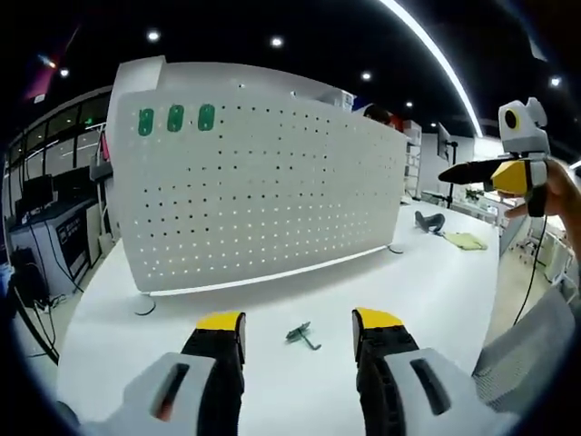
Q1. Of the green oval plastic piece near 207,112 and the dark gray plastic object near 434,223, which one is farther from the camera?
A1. Seen from the camera, of the dark gray plastic object near 434,223 and the green oval plastic piece near 207,112 the further one is the dark gray plastic object.

